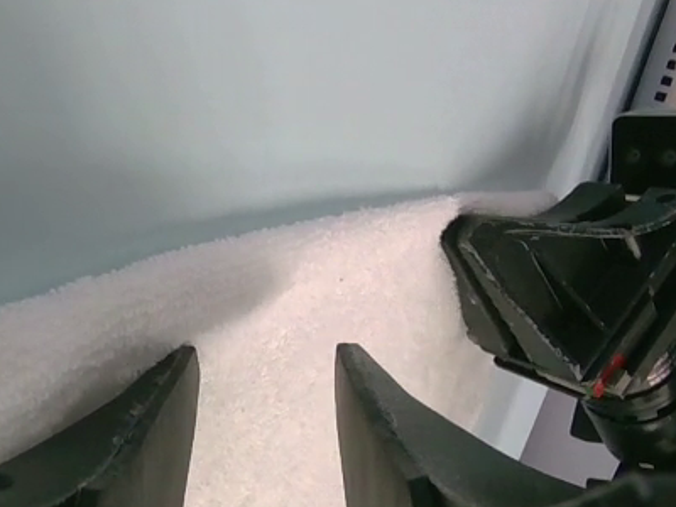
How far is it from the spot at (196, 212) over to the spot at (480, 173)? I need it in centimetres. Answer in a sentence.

Between the spot at (196, 212) and the spot at (480, 173), the distance is 16.8 cm.

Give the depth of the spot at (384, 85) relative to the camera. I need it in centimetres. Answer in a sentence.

Relative to the camera, the spot at (384, 85) sits at a depth of 18.4 cm.

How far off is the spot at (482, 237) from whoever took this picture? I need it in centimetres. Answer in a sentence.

From where the picture was taken, the spot at (482, 237) is about 26.6 cm away.

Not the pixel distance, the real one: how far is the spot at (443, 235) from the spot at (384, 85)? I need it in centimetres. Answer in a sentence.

Measured in 3D, the distance from the spot at (443, 235) to the spot at (384, 85) is 9.4 cm.

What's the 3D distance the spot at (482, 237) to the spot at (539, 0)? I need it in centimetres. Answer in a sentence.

A straight line from the spot at (482, 237) to the spot at (539, 0) would be 9.3 cm long.

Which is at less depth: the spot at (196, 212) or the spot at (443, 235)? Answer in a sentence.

In the comparison between the spot at (196, 212) and the spot at (443, 235), the closer to the camera is the spot at (196, 212).

